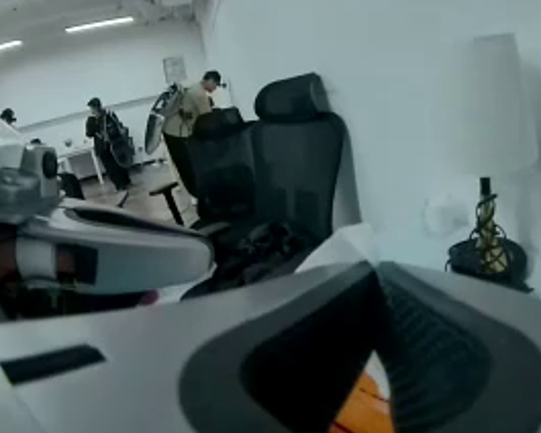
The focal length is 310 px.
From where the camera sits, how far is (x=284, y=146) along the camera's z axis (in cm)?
122.0

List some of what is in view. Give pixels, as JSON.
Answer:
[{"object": "box", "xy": [358, 413]}]

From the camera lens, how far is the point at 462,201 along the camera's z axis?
0.57 meters

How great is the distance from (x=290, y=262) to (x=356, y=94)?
56.6cm

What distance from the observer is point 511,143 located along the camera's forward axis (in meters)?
0.29

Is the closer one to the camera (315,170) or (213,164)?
(315,170)

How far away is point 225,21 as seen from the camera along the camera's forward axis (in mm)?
2515

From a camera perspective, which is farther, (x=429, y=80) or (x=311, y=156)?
(x=311, y=156)

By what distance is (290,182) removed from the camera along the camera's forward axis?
1.23m

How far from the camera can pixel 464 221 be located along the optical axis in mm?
576

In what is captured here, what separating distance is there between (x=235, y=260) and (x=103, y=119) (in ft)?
14.80

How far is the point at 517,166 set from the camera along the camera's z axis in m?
0.29

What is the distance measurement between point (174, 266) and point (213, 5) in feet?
11.83

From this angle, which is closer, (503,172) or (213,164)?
(503,172)

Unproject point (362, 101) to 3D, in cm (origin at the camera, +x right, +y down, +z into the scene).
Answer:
(25.4, -32.5, 81.7)

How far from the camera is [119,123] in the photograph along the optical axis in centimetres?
484.0

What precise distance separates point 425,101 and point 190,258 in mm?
585

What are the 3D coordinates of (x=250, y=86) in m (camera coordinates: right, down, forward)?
(-0.185, -0.916, 2.168)
